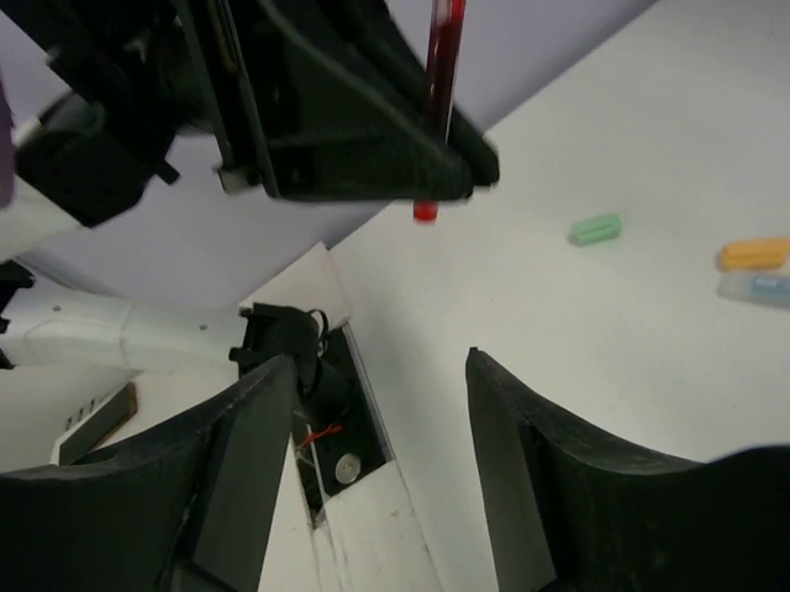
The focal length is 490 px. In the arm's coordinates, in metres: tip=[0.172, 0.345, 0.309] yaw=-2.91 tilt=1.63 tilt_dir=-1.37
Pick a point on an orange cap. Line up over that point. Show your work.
Orange cap: at (767, 253)
Where the gripper would land: (600, 576)
Offset right in the picture ≈ 0.187 m
Offset up in the picture ≈ 0.190 m
Picture right, in the arm's axes = (cos(yaw), sin(yaw)) = (cos(-2.91), sin(-2.91)) = (-0.973, -0.230)
Picture up, in the arm's axes = (-sin(yaw), cos(yaw)) = (0.230, -0.973)
Move = offset right × picture right + offset up × picture up = 0.187 × (-0.973, -0.230) + 0.190 × (0.230, -0.973) = (-0.138, -0.228) m
New position = tip + move = (0.172, 0.345) + (-0.138, -0.228) = (0.034, 0.117) m
Distance to move = √((-0.138)² + (-0.228)²) = 0.267 m
Lined up before the move (within 0.02 m)? 0.267 ≥ 0.02, so no
